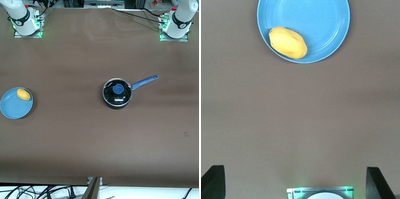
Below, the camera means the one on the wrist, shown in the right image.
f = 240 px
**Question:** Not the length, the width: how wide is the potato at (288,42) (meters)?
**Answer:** About 0.055m, judging by the image.

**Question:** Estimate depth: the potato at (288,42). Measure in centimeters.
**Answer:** About 50.0cm from the camera.

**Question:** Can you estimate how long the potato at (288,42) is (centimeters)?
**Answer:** Approximately 8.7cm.

